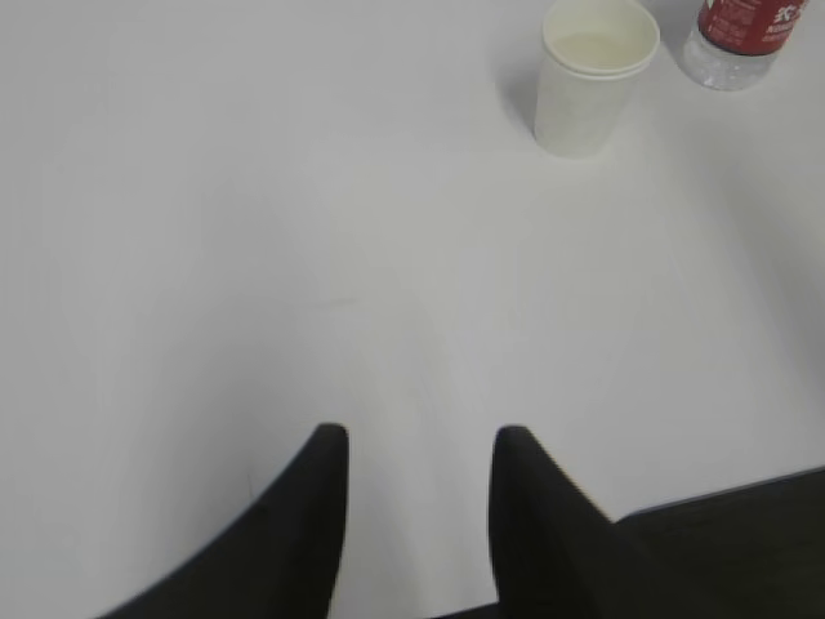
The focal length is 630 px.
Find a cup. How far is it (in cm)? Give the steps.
Pixel: (600, 41)
Edge pixels: (540, 73), (636, 81)
Size in pixels = sqrt((636 - 540)^2 + (81 - 73)^2) = 96 px
True size ≈ 5.6 cm
Depth = focal length * true size / size in pixels = 630 * 5.6 / 96 = 36.8 cm
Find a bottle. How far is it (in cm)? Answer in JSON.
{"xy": [737, 38], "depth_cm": 42.8}
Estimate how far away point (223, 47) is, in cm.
50.1
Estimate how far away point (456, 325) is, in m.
0.375
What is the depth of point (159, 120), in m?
0.460
